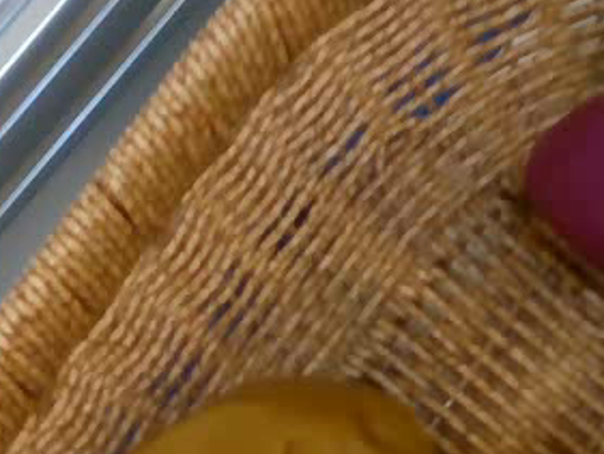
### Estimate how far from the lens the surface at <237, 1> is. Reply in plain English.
Roughly 0.277 m from the viewpoint.

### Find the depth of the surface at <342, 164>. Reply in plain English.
Approximately 0.304 m.

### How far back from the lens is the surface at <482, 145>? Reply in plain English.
About 0.315 m.

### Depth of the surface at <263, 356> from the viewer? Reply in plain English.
Estimated at 0.305 m.

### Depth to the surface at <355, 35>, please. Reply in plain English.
The surface at <355, 35> sits about 0.292 m away.

